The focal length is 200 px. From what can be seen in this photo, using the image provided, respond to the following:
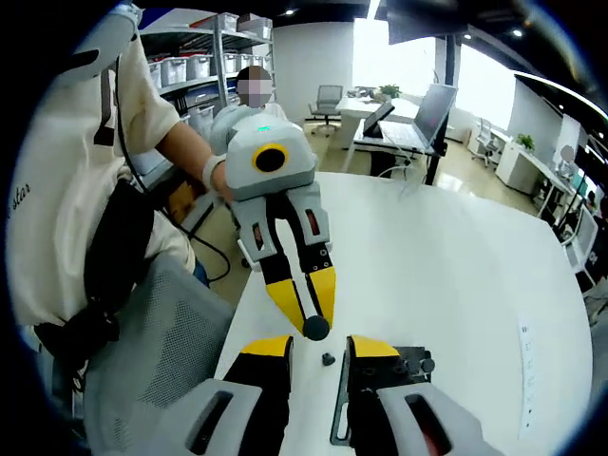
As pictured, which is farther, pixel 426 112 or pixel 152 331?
pixel 426 112

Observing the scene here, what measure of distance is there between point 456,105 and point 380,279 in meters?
5.002

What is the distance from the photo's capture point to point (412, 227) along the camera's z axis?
0.442 metres

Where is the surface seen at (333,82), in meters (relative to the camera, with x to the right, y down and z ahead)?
(0.402, -3.138, 3.023)

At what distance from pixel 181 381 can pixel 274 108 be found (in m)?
1.343

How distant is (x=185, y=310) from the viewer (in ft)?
0.815

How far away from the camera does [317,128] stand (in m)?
3.398

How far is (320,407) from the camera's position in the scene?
20.6 cm

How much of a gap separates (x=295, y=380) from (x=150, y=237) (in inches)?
11.06

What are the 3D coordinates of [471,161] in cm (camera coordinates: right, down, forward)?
(329.7, -169.0, 298.4)

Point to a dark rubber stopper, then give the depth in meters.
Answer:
(315,329), 0.133 meters

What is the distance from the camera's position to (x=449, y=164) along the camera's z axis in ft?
8.795

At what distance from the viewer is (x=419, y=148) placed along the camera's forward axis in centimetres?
53.4

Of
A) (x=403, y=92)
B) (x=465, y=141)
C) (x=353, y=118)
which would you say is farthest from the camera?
(x=465, y=141)

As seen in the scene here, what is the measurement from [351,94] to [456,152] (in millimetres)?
2523

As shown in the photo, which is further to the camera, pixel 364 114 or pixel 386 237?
pixel 364 114

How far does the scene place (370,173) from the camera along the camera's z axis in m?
2.026

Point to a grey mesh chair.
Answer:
[143, 352]

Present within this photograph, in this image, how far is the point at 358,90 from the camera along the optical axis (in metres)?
2.815
